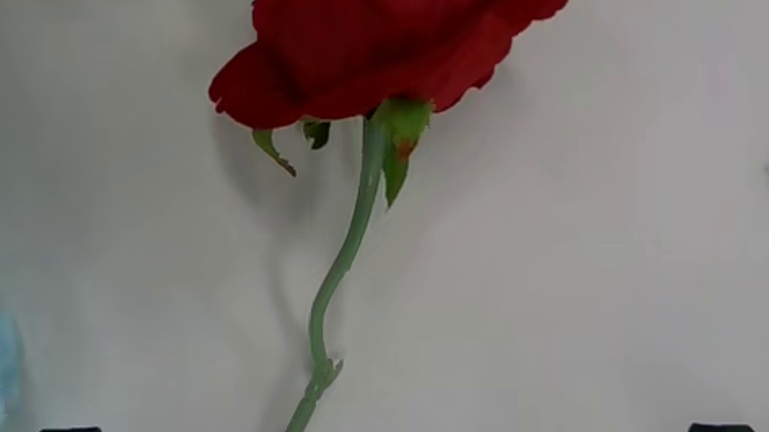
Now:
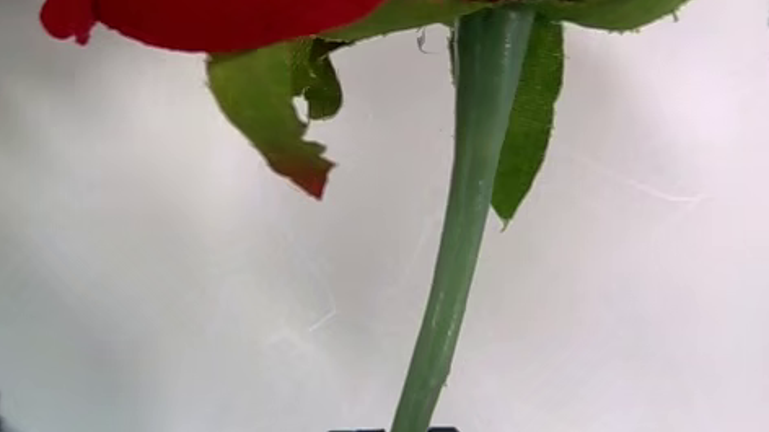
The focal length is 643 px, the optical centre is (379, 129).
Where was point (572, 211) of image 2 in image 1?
[482, 185]
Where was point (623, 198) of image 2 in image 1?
[523, 187]
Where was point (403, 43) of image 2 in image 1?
hidden
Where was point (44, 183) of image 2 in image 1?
[69, 27]
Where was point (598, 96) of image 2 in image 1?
[528, 104]
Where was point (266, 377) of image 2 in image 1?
[198, 244]
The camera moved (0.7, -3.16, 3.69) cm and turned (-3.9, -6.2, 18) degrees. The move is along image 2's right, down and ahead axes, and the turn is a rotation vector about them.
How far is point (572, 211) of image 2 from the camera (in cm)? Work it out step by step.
Same point in image 1: (482, 185)
Lens distortion: small
Corrected for the turn = (482, 185) rotated by (3.9, 6.2, -18) degrees = (559, 96)
Disparity in y = 96 - 211 = -115 px
Pixels from centre = 96 - 129 = -33 px
Depth = (focal length * move down - pixels from centre * move ahead) / disparity = (643 * (-3.16) - (-33) * 3.69) / (-115) = (-2031.88 - (-121.77)) / (-115) = -1910.11 / (-115) = 16.6 cm
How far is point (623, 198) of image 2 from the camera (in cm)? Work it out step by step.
Same point in image 1: (523, 187)
Lens distortion: small
Corrected for the turn = (523, 187) rotated by (3.9, 6.2, -18) degrees = (601, 85)
Disparity in y = 85 - 198 = -113 px
Pixels from centre = 85 - 129 = -44 px
Depth = (focal length * move down - pixels from centre * move ahead) / disparity = (643 * (-3.16) - (-44) * 3.69) / (-113) = (-2031.88 - (-162.36)) / (-113) = -1869.52 / (-113) = 16.5 cm
